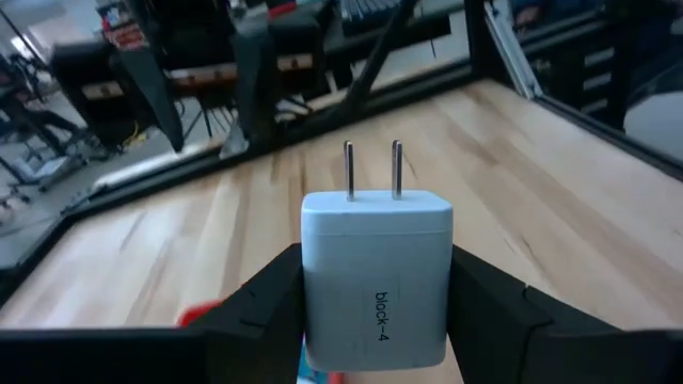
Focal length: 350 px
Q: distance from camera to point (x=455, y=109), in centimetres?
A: approximately 47.9 centimetres
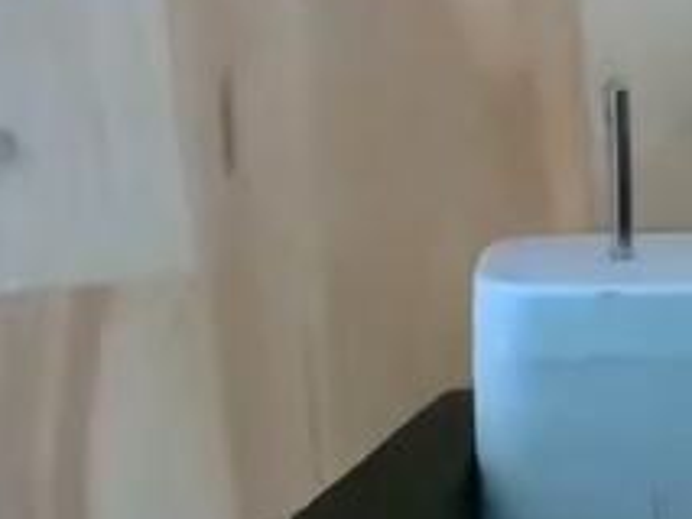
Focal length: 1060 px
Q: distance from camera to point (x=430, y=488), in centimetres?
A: approximately 8.1 centimetres
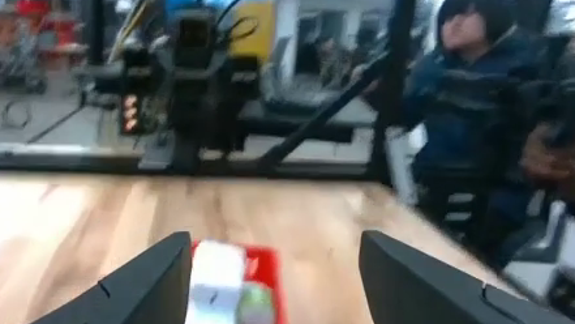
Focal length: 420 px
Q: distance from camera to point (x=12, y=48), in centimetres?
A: approximately 442.1 centimetres
